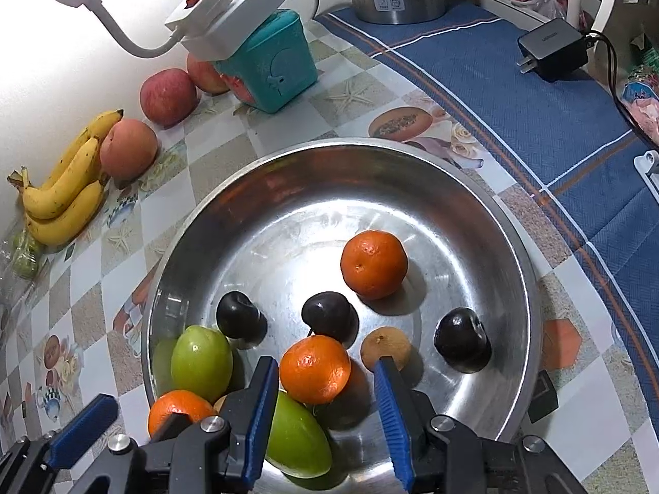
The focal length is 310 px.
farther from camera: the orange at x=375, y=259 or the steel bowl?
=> steel bowl
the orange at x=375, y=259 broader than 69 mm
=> no
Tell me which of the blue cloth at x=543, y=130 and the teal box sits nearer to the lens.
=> blue cloth
